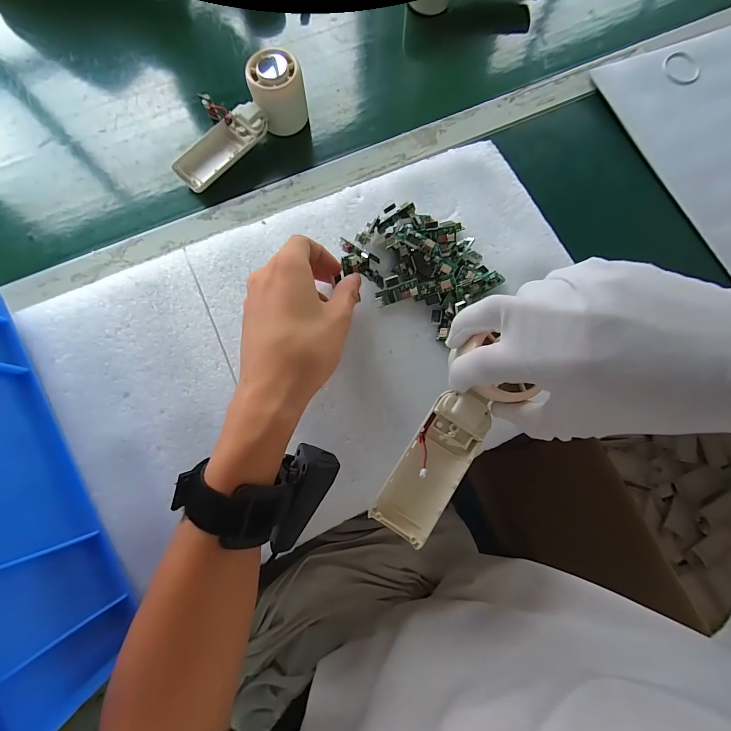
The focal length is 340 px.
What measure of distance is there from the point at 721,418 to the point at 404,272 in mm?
223

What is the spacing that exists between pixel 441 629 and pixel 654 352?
0.275 m

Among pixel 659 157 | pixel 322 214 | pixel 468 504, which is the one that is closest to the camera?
pixel 322 214

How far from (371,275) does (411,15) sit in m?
0.408

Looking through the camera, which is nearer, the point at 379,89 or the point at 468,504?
the point at 379,89

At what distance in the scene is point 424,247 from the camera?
295mm

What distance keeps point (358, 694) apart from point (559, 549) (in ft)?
1.147

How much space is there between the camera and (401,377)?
0.999 feet

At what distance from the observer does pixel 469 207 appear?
0.341m

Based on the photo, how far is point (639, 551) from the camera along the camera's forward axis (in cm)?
39.2

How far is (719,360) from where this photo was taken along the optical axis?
0.148 meters

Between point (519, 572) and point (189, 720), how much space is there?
0.888ft

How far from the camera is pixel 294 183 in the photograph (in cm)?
37.4

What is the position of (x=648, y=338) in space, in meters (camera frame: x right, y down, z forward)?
(0.129, -0.012, 0.157)

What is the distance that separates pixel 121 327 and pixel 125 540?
6.79 inches

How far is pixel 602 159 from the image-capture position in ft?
1.290

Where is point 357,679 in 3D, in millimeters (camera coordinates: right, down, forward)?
(-6, 245, 268)

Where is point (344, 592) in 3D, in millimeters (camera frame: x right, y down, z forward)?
(-22, 237, 359)

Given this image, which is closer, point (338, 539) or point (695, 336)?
point (695, 336)

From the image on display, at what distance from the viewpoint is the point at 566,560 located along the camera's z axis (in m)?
0.464

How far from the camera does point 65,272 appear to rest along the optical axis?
1.131ft

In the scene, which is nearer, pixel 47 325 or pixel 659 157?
pixel 47 325

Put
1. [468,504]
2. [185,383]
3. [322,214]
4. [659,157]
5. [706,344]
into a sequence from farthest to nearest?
[468,504]
[659,157]
[322,214]
[185,383]
[706,344]
